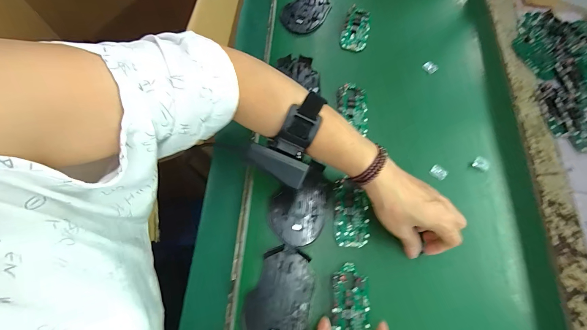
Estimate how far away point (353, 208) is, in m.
0.359
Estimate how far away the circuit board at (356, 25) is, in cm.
48.0
